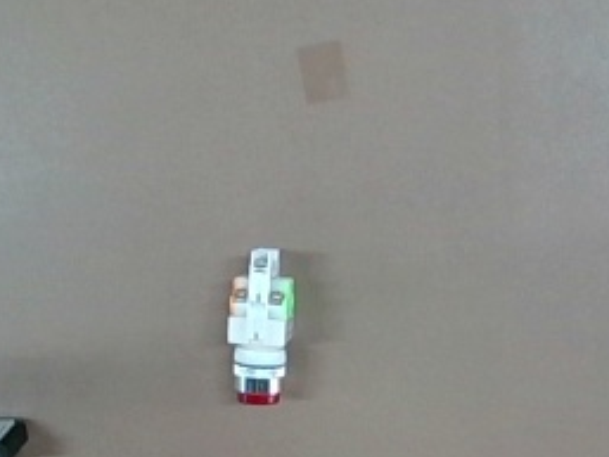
What's the distance between the spot at (x=385, y=22) and the spot at (x=22, y=41) (millimetres)?
Approx. 194 millimeters.
please estimate depth for the spot at (x=67, y=313)
Give it in millimetres.
Approx. 524 millimeters.
How much distance separates the camera from the spot at (x=114, y=98) (millimetres)?
Approx. 518 millimeters.
Find the distance between the spot at (x=22, y=41) and the camera. Give it in millimetres.
Approx. 521 millimeters.
How far from the spot at (x=169, y=126) is the spot at (x=114, y=98) (millimetres)?
Approx. 33 millimeters.
